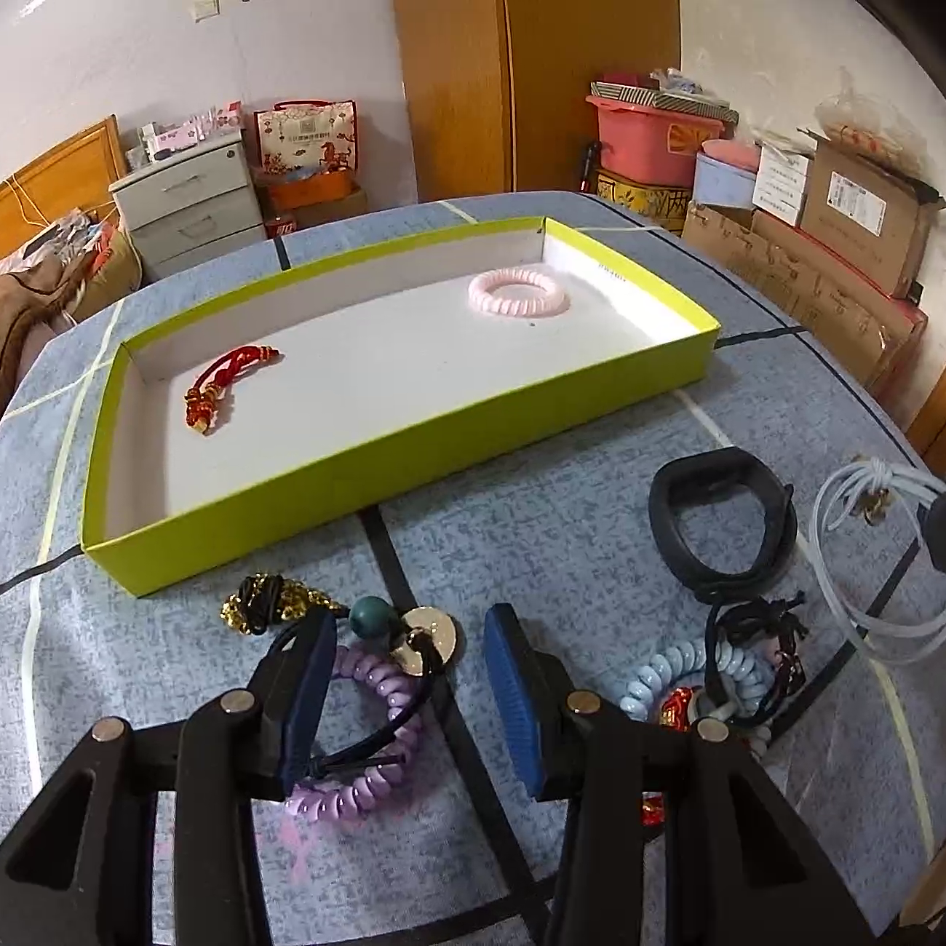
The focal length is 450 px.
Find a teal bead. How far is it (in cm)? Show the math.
Pixel: (372, 615)
Edges: (357, 600), (387, 636)
Apparent size = sqrt((387 - 357)^2 + (636 - 600)^2) = 47 px
Actual size: about 1.4 cm
Depth = focal length * actual size / apparent size = 450 * 1.4 / 47 = 13.4 cm
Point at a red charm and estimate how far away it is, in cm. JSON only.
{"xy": [202, 399], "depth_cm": 19.2}
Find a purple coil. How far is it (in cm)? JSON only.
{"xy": [315, 803], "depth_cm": 10.1}
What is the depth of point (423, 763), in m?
0.105
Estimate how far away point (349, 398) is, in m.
0.193
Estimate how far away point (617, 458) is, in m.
0.161
